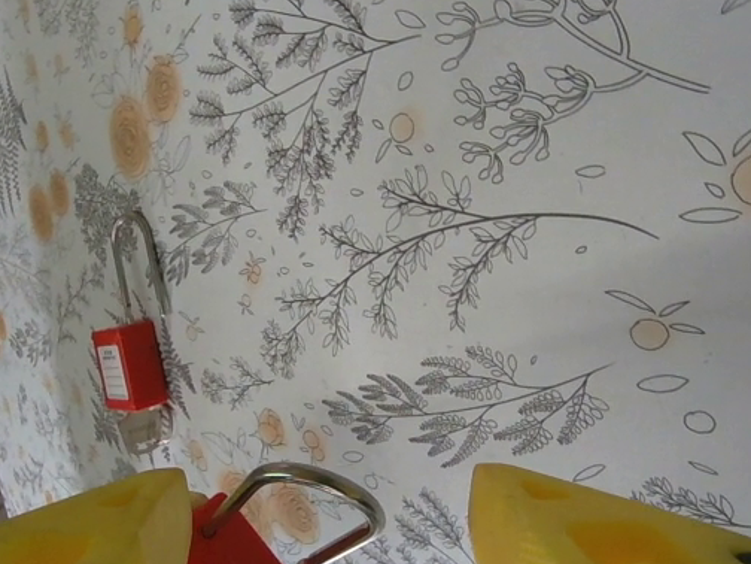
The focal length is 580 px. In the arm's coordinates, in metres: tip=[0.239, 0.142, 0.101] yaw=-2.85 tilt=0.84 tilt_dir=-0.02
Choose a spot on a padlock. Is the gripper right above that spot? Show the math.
Padlock: pixel (128, 351)
Going straight down, the gripper lands at: (571, 354)
Error right in the picture ≈ -0.219 m
Error up in the picture ≈ -0.048 m
Picture right, in the arm's axes = (cos(yaw), sin(yaw)) = (cos(-2.85), sin(-2.85)) = (-0.958, -0.287)
Picture up, in the arm's axes = (-sin(yaw), cos(yaw)) = (0.287, -0.958)
Move = error right * picture right + error up * picture up = -0.219 * (-0.958, -0.287) + (-0.048) * (0.287, -0.958) = (0.196, 0.109) m
Goal = tip + move = (0.239, 0.142) + (0.196, 0.109) = (0.435, 0.251) m
Length of the move = sqrt(0.196^2 + 0.109^2) = 0.224 m
Lined up (within 0.02 m)? 0.224 >= 0.02, so no
